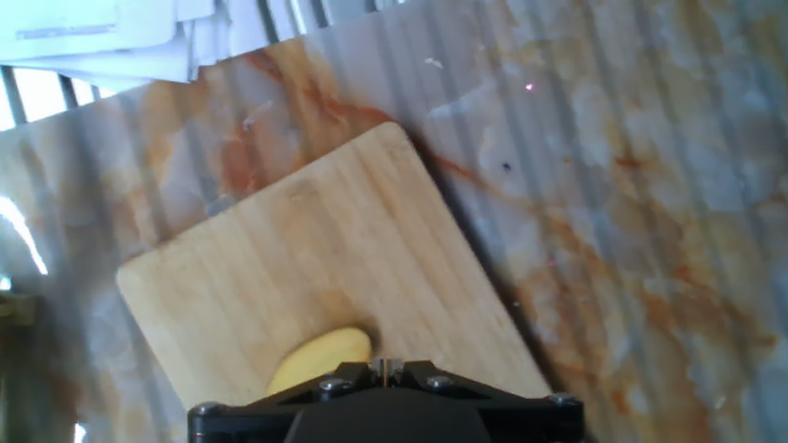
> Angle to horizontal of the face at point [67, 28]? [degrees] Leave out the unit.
1
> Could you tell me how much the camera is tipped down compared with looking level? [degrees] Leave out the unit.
88
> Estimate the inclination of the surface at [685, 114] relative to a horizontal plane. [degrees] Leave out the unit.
0
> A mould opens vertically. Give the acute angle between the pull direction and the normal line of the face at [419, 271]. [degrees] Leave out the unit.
1
